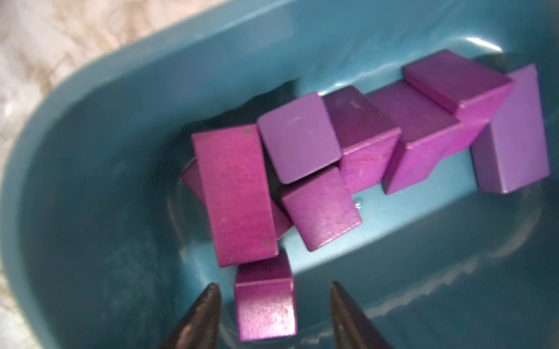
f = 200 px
**Question:** How far ahead of the fingertips, along the approach axis, is the purple brick at x=297, y=133? In centimetres, please.
**Answer:** 1.7 centimeters

**Question:** How far must I translate sideways so my jaws align with the purple brick at x=297, y=133? In centimetres, please.
**Answer:** Right 0.9 centimeters

**Question:** tell me up or down in the wrist image to point at the purple brick at x=297, y=133
**Answer:** Up

